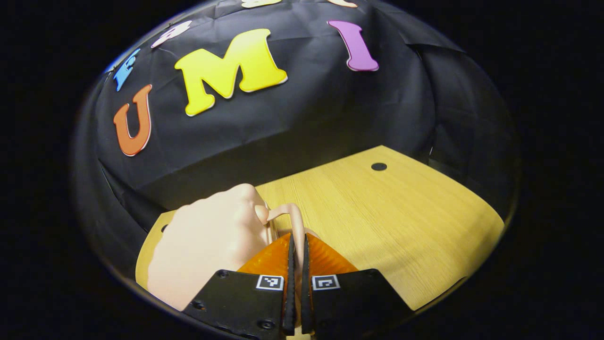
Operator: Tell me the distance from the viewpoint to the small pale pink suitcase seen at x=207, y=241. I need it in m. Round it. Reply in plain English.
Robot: As far as I can tell, the small pale pink suitcase seen at x=207, y=241 is 0.12 m from the camera.
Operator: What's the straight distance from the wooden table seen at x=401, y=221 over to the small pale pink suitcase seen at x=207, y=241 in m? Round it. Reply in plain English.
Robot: Going straight from the wooden table seen at x=401, y=221 to the small pale pink suitcase seen at x=207, y=241 covers 0.32 m.
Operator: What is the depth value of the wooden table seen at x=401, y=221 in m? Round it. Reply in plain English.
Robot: The distance from the camera to the wooden table seen at x=401, y=221 is 0.23 m.
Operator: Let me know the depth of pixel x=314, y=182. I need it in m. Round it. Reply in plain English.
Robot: Relative to the camera, pixel x=314, y=182 sits at a depth of 0.45 m.
